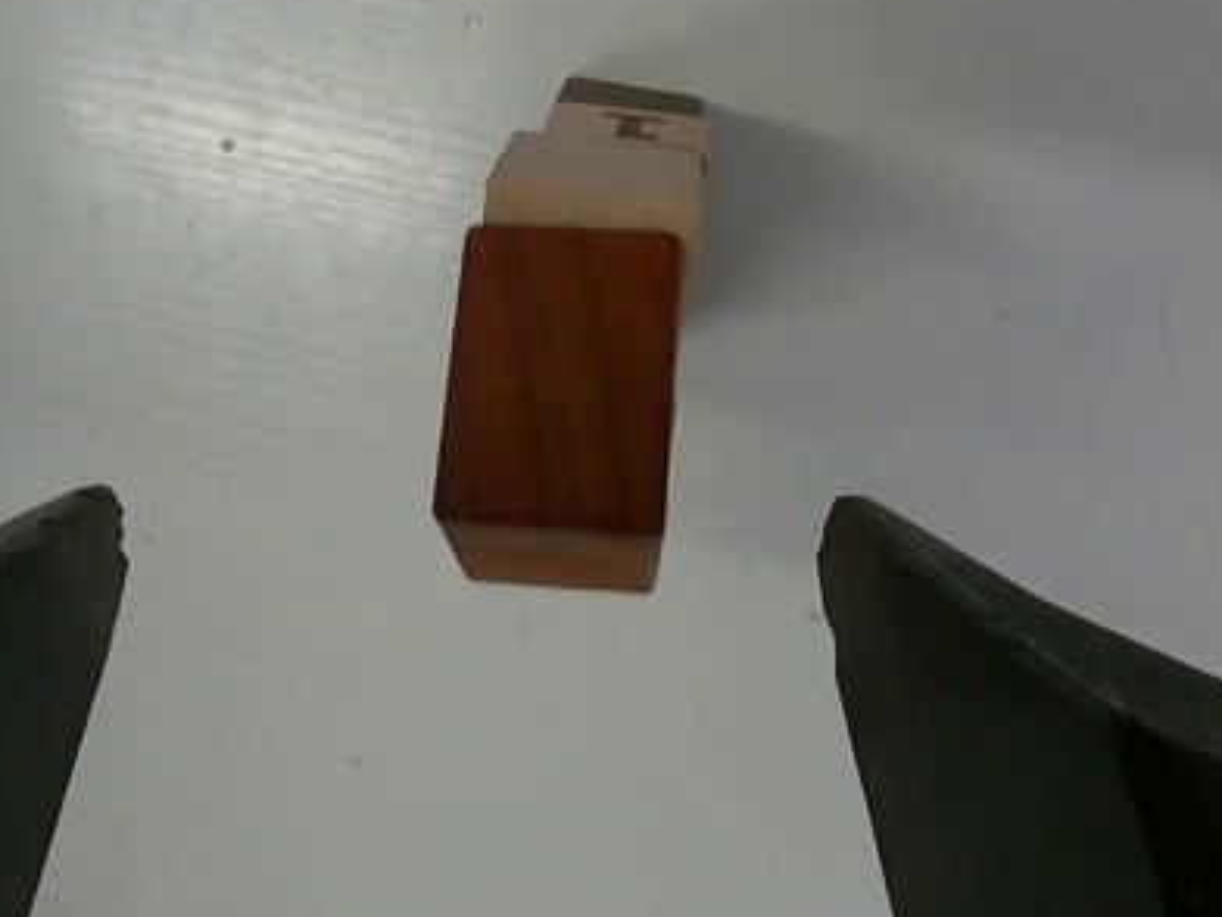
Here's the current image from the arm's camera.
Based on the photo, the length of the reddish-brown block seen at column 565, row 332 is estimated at 0.050 metres.
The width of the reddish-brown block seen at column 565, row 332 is 0.030 metres.
